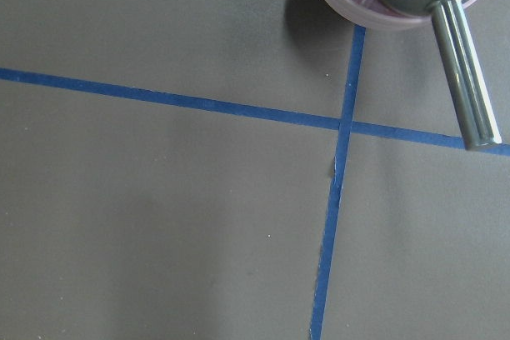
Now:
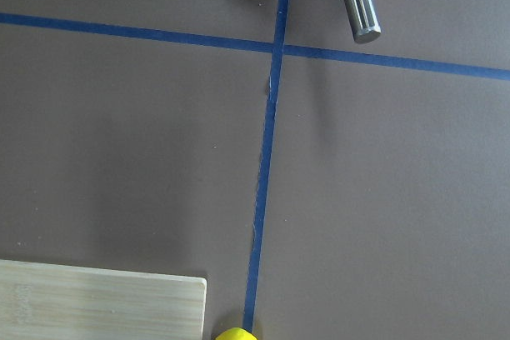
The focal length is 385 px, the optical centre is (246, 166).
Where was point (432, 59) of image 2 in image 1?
out of view
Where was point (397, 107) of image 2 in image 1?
[481, 198]
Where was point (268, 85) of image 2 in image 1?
[333, 167]
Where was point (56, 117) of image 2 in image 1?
[89, 194]
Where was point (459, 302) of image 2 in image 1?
out of view
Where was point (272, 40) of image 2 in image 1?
[339, 115]
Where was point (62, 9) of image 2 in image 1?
[102, 71]
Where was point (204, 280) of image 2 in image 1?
out of view
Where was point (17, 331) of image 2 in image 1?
out of view
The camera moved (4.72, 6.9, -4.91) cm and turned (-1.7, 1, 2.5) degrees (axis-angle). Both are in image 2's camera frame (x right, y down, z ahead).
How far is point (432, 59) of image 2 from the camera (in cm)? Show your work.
Match in image 1: out of view, so can't triangulate
Estimated depth ≈ 38.9 cm
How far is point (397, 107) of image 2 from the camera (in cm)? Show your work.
Match in image 1: (481, 198)
Lens distortion: small
With the camera's turn undone = (481, 198) rotated by (1.7, -1, -2.5) degrees = (472, 176)
Shift in x = 472 - 397 = 75 px
Pixels from centre = 472 - 246 = 226 px
Depth = (focal length × move right - pixels from centre × move ahead) / shift = (385 × 4.72 - 226 × (-4.91)) / 75 = (1817.2 - (-1109.66)) / 75 = 2926.86 / 75 = 39.0 cm
